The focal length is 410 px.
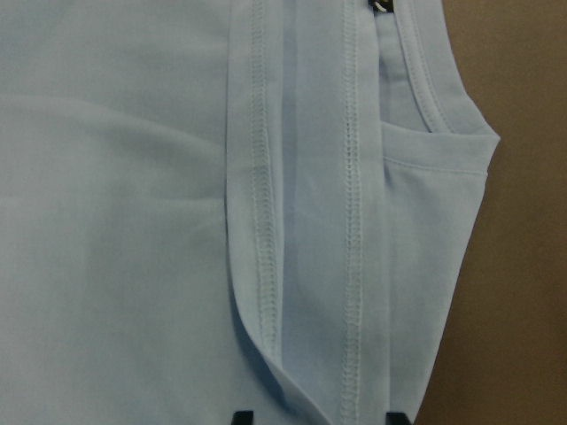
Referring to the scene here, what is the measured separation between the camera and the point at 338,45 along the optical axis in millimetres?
209

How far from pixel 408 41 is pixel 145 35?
137mm

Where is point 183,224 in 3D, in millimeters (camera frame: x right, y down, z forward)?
(-47, 6, 191)

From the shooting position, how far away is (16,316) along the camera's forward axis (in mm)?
185

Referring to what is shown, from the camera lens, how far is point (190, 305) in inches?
7.15

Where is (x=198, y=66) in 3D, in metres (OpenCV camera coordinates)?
(-0.044, -0.075, 0.212)

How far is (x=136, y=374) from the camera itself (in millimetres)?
176

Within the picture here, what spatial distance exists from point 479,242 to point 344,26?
0.414 ft

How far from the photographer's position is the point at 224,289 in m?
0.182

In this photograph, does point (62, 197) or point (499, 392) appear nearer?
point (499, 392)

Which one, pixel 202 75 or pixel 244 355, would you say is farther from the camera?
pixel 202 75

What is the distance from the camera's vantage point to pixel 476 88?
0.198 metres

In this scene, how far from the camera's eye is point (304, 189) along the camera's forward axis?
191 millimetres

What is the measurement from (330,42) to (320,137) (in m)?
0.053

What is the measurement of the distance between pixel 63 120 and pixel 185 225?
87 mm

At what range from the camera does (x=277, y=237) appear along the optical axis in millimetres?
187

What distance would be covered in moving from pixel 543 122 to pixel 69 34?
24.7 centimetres

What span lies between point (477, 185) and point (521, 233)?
0.028m

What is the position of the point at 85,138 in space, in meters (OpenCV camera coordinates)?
(-0.100, -0.037, 0.206)

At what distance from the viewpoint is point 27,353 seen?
181 millimetres

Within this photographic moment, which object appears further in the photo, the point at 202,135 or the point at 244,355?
the point at 202,135
